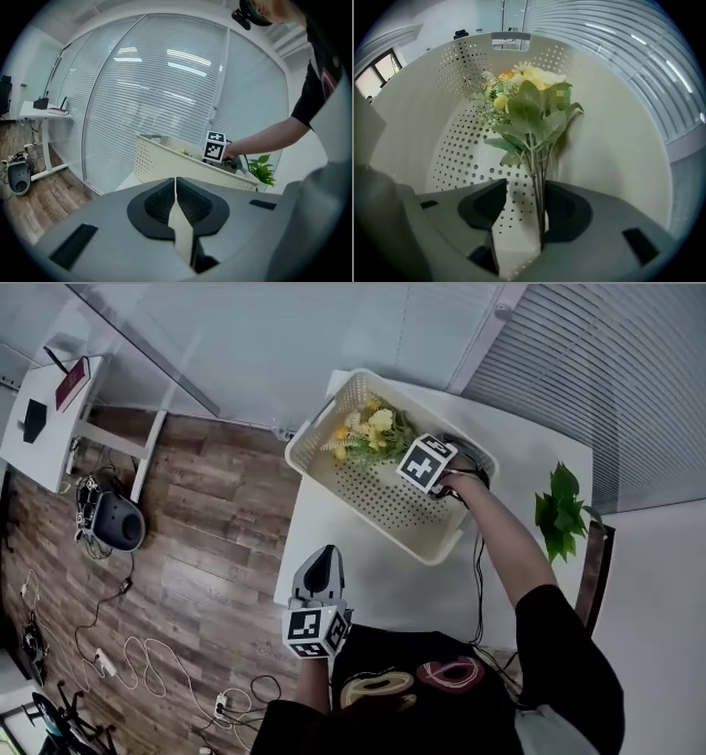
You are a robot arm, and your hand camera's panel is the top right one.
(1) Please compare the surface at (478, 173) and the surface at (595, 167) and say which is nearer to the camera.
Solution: surface at (595, 167)
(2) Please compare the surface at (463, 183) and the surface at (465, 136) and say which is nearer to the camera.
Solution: surface at (463, 183)
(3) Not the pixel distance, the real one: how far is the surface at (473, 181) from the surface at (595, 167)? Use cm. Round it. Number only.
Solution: 17
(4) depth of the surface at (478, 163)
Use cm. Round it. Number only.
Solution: 13
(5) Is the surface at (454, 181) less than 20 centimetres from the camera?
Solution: Yes
